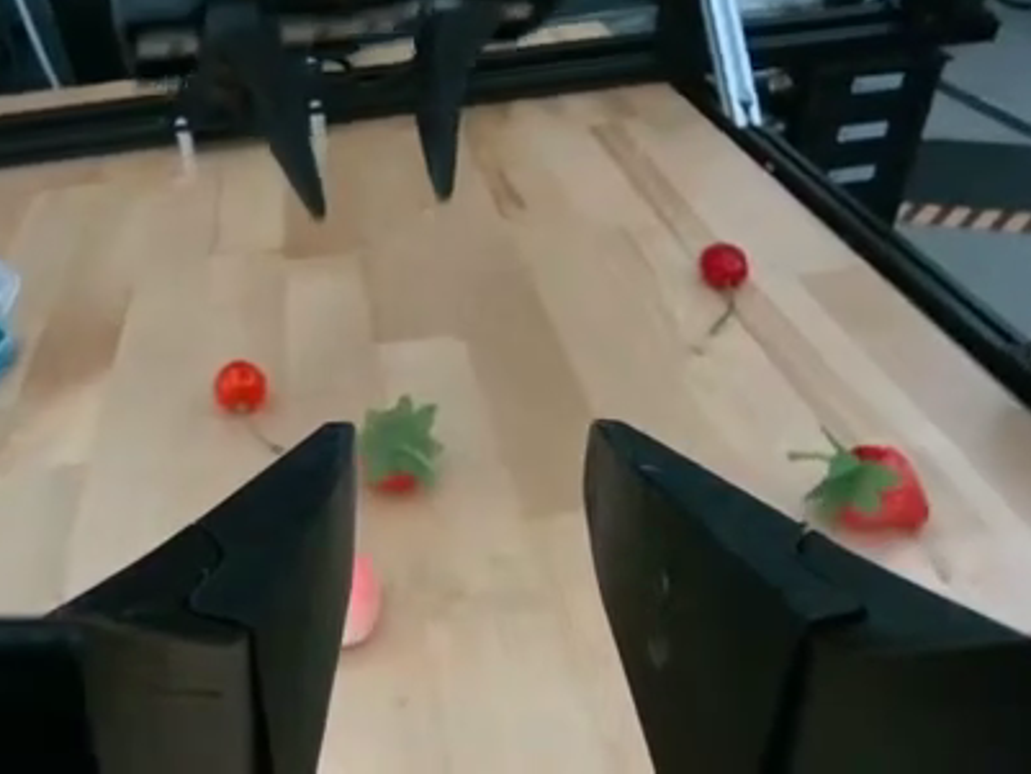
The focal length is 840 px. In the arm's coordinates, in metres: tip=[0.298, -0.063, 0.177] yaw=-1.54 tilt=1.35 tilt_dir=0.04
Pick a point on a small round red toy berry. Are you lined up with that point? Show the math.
Small round red toy berry: at (242, 384)
Going straight down, the gripper lands: below the picture
Offset right in the picture ≈ -0.098 m
Offset up in the picture ≈ 0.236 m
Picture right, in the arm's axes = (cos(yaw), sin(yaw)) = (cos(-1.54), sin(-1.54)) = (0.031, -1.000)
Picture up, in the arm's axes = (-sin(yaw), cos(yaw)) = (1.000, 0.031)
Move = offset right · picture right + offset up · picture up = -0.098 · (0.031, -1.000) + 0.236 · (1.000, 0.031) = (0.233, 0.105) m
Target = tip + move = (0.298, -0.063) + (0.233, 0.105) = (0.531, 0.042) m
Distance to move = √(0.233² + 0.105²) = 0.256 m
Lined up (within 0.02 m)? 0.256 ≥ 0.02, so no
